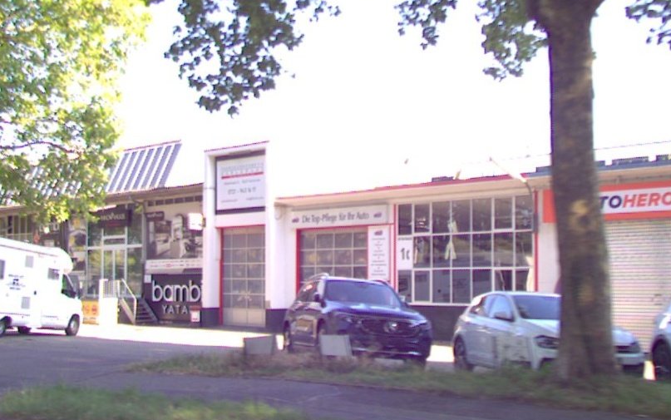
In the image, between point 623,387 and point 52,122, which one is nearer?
point 623,387

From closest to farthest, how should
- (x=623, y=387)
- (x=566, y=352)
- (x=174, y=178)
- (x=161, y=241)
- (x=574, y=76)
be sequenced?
(x=623, y=387), (x=574, y=76), (x=566, y=352), (x=161, y=241), (x=174, y=178)

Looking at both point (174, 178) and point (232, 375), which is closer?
point (232, 375)

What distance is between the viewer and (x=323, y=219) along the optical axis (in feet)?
103

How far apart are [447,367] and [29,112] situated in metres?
19.5

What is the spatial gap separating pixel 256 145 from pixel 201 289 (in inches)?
272

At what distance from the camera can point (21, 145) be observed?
25125mm

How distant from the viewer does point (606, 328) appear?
9.19m

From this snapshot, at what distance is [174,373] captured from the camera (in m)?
11.9

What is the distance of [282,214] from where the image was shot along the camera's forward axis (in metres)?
33.0

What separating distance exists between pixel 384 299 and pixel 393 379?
163 inches

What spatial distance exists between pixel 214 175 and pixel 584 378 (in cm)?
2768

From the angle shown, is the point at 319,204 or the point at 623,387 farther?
the point at 319,204

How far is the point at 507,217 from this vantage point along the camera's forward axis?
31.7 metres

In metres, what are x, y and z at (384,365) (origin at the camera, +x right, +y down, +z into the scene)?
(0.68, 2.14, 11.64)

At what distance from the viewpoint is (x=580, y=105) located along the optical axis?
963 centimetres

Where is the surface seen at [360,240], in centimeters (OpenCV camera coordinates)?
(105, 133, 3672)

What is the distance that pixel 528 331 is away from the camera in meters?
11.6

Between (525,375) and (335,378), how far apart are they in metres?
2.36

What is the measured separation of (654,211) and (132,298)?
78.4ft

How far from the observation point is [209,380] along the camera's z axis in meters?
10.8

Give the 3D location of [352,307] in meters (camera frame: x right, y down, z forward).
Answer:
(0.27, 1.51, 13.15)

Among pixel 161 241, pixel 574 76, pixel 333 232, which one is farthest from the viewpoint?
pixel 161 241
